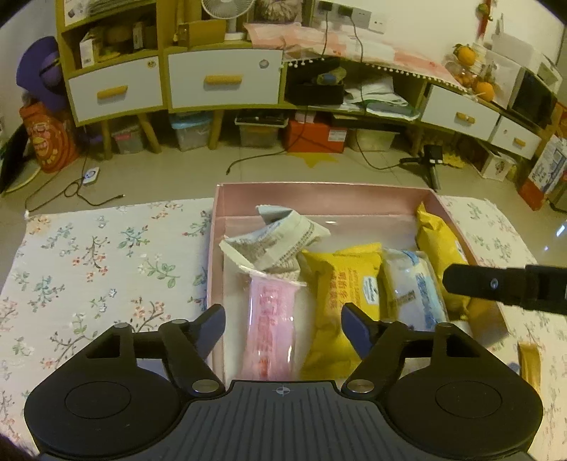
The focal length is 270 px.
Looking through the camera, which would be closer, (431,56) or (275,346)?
(275,346)

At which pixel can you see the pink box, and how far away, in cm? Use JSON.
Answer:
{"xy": [358, 200], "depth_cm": 29.1}

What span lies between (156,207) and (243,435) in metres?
0.29

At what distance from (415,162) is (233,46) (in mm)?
870

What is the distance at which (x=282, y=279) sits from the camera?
197 mm

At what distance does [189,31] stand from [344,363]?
88.1cm

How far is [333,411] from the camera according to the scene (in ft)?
0.17

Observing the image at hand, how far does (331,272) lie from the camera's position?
194 millimetres

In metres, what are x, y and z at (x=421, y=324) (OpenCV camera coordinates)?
(0.095, 0.054, 0.161)

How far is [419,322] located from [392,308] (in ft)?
0.09

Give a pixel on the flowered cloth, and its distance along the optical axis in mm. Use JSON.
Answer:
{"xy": [106, 255], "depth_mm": 236}

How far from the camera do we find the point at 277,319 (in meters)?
0.18

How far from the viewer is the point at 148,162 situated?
0.87m

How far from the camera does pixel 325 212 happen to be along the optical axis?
0.29 m

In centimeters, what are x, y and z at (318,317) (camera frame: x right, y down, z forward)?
(2.4, 5.1, 18.5)

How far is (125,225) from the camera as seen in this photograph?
264mm

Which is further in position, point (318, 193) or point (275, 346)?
point (318, 193)

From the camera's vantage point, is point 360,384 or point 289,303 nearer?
point 360,384

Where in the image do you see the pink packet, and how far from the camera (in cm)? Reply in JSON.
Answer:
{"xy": [271, 330], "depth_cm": 17.3}

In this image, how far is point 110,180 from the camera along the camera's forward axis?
2.613 feet

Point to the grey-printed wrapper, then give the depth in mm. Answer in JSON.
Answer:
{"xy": [280, 245], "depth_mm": 211}
